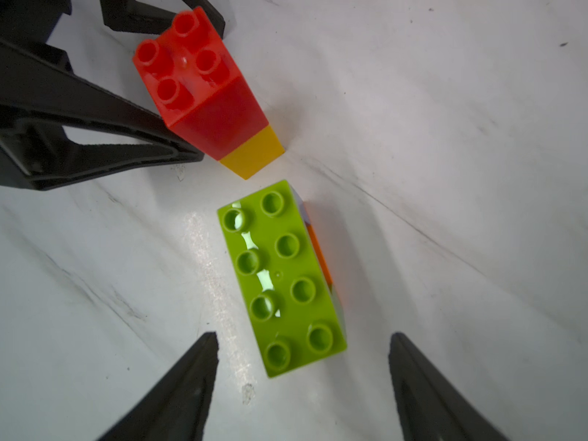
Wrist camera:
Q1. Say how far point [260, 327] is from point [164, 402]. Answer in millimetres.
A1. ~34 millimetres.

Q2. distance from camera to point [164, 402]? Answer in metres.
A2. ~0.068 metres.

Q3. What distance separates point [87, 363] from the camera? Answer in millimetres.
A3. ~172 millimetres.

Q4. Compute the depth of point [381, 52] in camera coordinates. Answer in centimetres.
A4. ~15.5 centimetres.

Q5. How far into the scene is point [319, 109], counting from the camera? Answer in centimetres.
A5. ~15.8 centimetres.

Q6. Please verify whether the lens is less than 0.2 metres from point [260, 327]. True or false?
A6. True.

